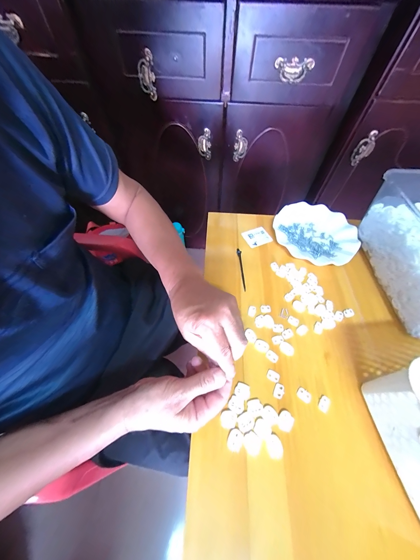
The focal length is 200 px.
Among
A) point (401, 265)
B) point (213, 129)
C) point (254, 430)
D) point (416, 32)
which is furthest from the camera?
point (213, 129)

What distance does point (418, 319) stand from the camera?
32.3cm

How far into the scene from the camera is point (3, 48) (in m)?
0.170

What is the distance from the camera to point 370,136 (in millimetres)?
549

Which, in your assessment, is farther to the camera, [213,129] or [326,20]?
[213,129]

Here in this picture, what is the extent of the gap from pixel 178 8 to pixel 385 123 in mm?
557

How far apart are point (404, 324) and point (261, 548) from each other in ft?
1.252

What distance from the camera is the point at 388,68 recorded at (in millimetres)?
445

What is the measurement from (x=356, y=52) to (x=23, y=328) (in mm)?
801

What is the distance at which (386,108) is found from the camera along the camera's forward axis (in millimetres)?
500

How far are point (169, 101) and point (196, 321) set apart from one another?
62.3 cm

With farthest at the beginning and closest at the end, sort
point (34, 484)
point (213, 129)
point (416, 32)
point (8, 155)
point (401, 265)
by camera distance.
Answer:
point (213, 129)
point (416, 32)
point (401, 265)
point (34, 484)
point (8, 155)

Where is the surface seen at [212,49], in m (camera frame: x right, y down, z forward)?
(0.006, -0.534, 0.459)

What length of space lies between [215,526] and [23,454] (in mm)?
234

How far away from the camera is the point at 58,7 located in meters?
0.407

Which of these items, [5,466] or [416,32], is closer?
[5,466]

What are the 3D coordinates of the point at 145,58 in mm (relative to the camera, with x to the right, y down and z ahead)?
(-153, -525, 469)

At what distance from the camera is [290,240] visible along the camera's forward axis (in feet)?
1.501

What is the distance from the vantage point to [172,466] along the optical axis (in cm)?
32.8

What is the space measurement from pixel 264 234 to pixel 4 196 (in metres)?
0.435

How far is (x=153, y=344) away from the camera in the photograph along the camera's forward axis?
0.390 meters

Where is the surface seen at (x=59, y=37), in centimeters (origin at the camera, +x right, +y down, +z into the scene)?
(-33.4, -53.9, 44.0)

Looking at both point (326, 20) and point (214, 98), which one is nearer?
point (326, 20)
